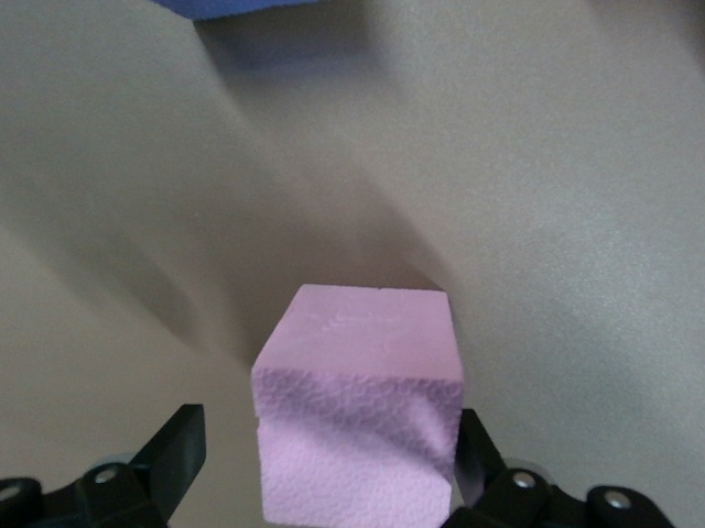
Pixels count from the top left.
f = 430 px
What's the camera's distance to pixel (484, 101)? ~5.8 inches
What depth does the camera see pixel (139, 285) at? ~7.3 inches
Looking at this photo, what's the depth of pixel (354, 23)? ~5.7 inches
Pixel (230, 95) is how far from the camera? ~6.1 inches
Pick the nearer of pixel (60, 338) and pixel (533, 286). Pixel (533, 286)
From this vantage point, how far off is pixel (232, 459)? ~8.3 inches
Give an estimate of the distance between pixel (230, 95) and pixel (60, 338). ~5.5 inches
